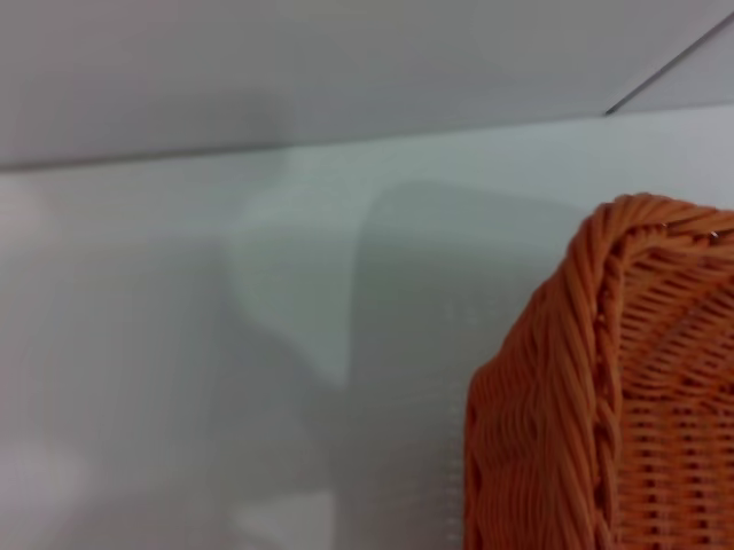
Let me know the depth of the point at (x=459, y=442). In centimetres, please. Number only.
30.0
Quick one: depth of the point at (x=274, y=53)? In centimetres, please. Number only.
24.3
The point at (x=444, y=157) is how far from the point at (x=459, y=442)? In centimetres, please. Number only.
13.6
